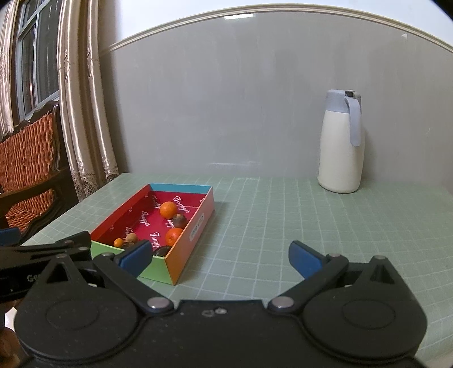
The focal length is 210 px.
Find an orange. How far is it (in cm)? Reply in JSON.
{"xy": [169, 209], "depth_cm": 44.2}
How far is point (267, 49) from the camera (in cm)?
50.8
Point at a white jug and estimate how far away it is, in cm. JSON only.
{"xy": [342, 150], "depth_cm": 44.7}
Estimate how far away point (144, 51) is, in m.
0.609
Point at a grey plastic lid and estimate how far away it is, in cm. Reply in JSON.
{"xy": [335, 102], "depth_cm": 42.2}
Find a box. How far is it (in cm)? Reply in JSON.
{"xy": [139, 216], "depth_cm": 46.2}
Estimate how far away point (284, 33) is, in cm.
46.7
